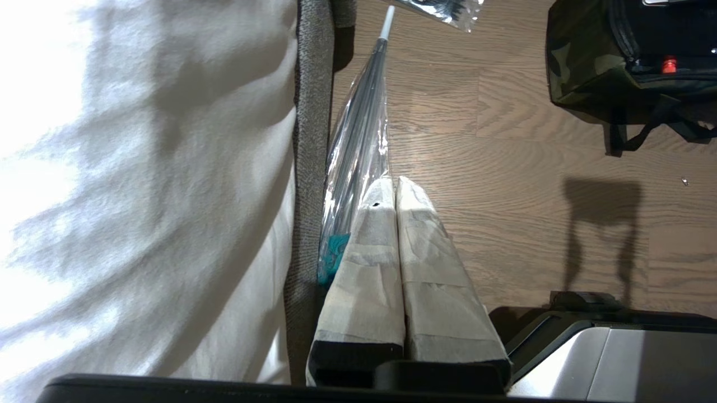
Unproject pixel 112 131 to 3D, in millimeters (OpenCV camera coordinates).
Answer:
(-86, -27, 126)

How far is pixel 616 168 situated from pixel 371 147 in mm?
444

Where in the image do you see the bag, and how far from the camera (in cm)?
(582,62), 57.3 cm

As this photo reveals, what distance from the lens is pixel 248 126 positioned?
21.9 centimetres

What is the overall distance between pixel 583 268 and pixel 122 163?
71.3 centimetres

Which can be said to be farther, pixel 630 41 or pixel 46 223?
pixel 630 41

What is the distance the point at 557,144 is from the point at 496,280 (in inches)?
10.63

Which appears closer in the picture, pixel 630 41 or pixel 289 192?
pixel 289 192

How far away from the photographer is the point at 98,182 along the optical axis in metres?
0.124

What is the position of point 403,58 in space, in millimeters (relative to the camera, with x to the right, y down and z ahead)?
(81, -278, 675)

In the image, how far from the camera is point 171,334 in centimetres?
16.0

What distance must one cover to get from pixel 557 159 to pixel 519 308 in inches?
10.86

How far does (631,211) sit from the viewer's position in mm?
644

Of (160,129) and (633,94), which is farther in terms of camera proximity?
(633,94)

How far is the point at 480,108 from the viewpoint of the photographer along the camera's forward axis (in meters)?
0.665

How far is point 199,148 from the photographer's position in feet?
0.562

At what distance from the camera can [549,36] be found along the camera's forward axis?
0.661 metres

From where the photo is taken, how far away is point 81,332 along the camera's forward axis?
124 mm
